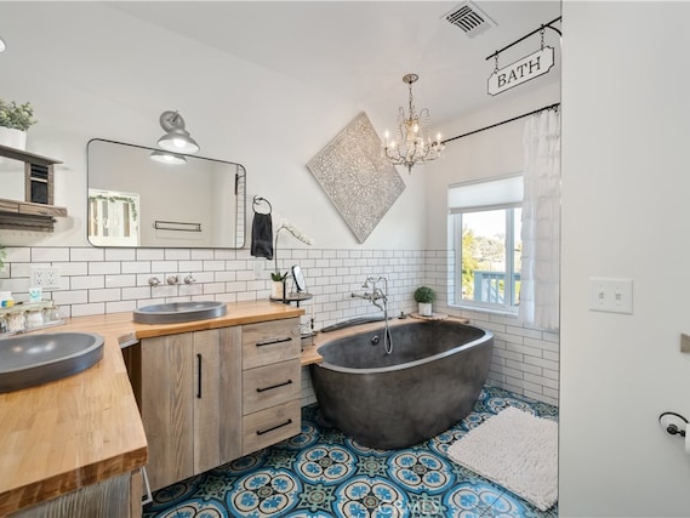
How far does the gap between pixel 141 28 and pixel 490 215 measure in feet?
10.6

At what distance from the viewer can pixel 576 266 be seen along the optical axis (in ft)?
3.91

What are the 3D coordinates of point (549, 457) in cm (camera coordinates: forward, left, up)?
(205, -132, -128)

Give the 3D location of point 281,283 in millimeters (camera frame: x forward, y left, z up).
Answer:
(2320, 459, -175)

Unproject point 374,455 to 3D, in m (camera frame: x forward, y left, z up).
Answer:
(2.07, -0.19, -1.27)

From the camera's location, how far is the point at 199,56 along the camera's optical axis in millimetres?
2222

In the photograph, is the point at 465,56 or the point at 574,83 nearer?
the point at 574,83

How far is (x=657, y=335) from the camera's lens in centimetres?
102

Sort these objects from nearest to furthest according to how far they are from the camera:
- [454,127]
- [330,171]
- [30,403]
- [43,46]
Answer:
1. [30,403]
2. [43,46]
3. [330,171]
4. [454,127]

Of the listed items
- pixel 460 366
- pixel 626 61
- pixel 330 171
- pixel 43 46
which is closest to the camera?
pixel 626 61

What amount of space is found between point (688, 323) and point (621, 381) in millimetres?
277

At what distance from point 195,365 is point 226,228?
3.40 feet

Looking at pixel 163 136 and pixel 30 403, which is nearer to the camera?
pixel 30 403

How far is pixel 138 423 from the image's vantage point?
68cm

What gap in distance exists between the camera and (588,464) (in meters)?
1.18

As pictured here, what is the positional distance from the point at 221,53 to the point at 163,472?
265 cm

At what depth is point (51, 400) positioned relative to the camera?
77 cm

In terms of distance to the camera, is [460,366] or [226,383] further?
[460,366]

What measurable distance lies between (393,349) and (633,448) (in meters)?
2.01

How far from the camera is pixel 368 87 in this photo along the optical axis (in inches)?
110

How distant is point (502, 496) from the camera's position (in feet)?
5.72

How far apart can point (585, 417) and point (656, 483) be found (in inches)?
9.3

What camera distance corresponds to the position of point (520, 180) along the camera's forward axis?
2.99 m
